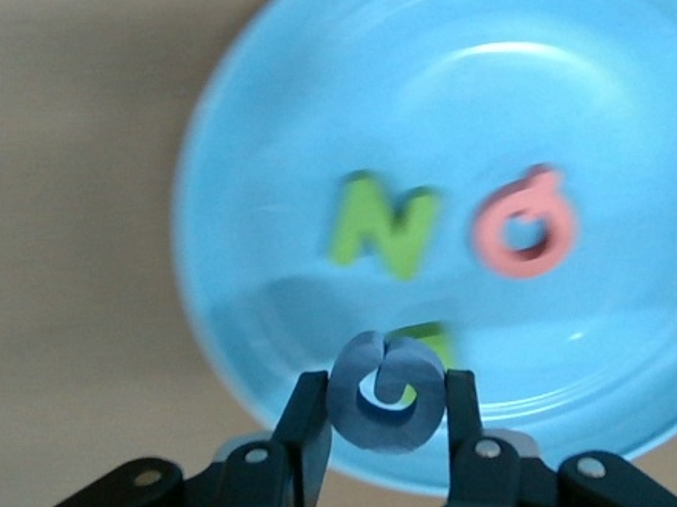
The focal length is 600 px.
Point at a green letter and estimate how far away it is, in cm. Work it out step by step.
Position in the image: (368, 219)
Opposite edges: (340, 215), (427, 238)
Span in the image = √((427 − 340)² + (238 − 215)²) = 90 px
Actual span ≈ 2.9 cm
Distance from the camera = focal length × actual span ÷ span in the image = 600 × 2.9 ÷ 90 = 19.3 cm
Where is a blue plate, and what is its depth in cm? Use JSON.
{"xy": [487, 40], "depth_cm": 17.8}
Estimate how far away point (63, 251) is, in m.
0.194
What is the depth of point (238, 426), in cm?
22.4
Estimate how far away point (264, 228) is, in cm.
18.8
